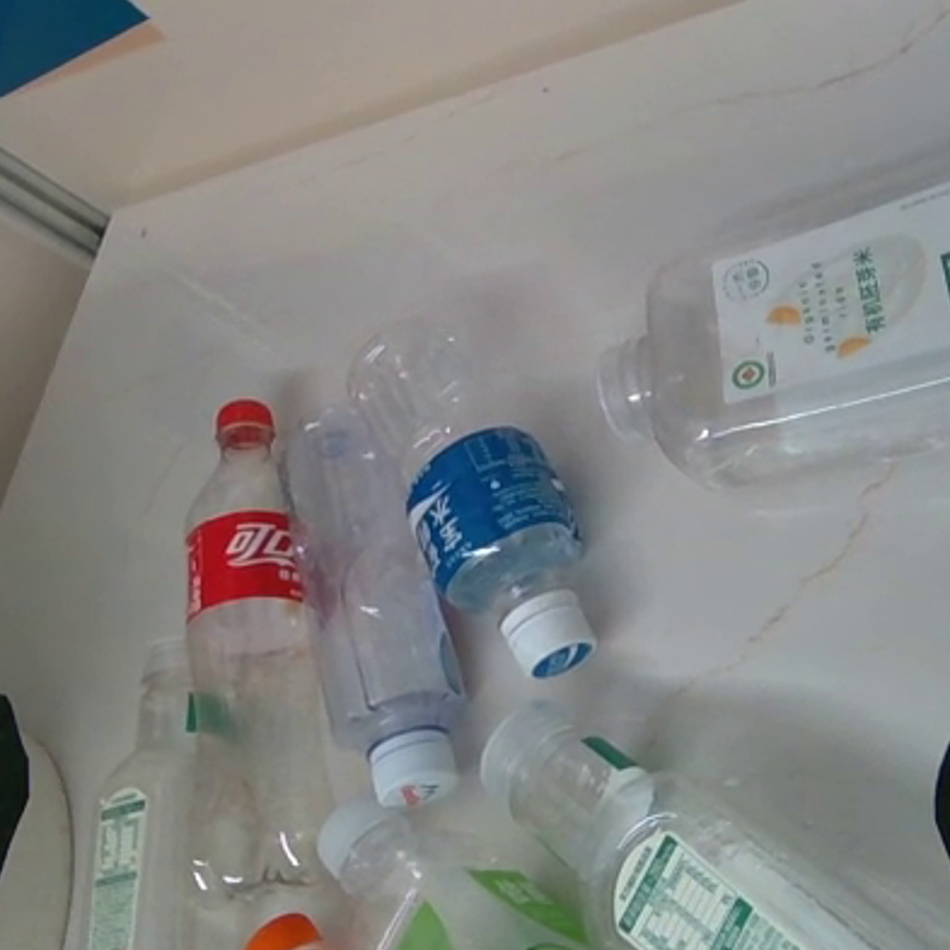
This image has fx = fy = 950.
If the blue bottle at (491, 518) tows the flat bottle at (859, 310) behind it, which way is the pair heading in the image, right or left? Left
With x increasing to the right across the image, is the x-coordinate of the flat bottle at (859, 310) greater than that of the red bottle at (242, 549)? Yes
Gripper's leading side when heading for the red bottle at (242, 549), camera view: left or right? Left
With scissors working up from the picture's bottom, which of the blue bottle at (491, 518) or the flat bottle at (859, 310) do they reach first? The blue bottle
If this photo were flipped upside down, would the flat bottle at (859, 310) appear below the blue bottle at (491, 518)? Yes
